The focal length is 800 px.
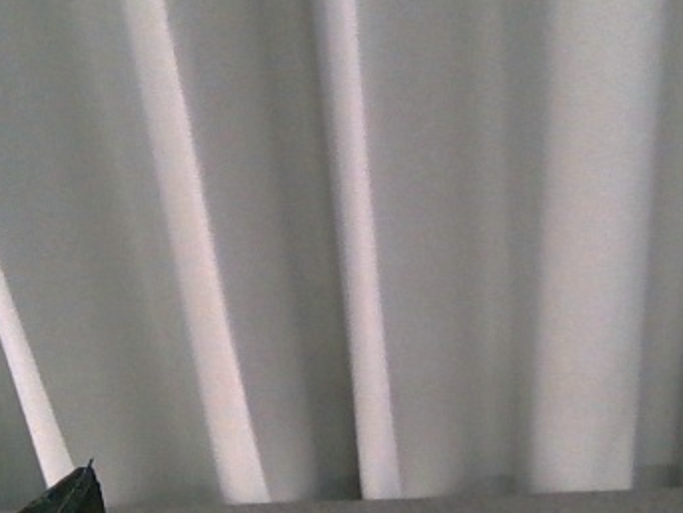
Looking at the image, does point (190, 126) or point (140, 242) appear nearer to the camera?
point (190, 126)

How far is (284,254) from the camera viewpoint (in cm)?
61.4

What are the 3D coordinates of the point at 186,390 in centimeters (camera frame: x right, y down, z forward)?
(-13.2, 11.5, 67.8)

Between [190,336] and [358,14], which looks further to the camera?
[190,336]

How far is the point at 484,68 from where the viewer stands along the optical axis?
1.858 ft

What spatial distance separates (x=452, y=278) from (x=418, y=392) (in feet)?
0.327

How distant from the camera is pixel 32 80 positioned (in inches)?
22.22

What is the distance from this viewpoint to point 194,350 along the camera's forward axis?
63.8 cm

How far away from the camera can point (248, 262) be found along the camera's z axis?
1.959 feet

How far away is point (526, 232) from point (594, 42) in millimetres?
146

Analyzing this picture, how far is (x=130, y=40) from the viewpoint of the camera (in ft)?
1.797

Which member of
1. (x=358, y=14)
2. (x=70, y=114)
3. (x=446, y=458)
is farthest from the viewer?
(x=446, y=458)

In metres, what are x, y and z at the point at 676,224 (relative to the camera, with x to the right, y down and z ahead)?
(0.257, -0.024, 0.607)

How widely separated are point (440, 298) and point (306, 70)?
0.199 m

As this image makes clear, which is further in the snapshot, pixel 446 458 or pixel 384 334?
pixel 446 458

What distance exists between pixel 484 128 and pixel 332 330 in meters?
0.203

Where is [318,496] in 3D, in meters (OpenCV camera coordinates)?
(-0.021, 0.217, 0.707)

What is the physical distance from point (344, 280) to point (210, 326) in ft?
0.360

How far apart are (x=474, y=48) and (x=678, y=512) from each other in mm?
395

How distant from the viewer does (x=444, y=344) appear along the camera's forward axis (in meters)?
0.639

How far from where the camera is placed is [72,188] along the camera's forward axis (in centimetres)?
60.1

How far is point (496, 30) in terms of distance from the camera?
556 mm

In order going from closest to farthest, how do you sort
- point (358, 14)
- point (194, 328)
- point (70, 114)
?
point (358, 14) < point (70, 114) < point (194, 328)
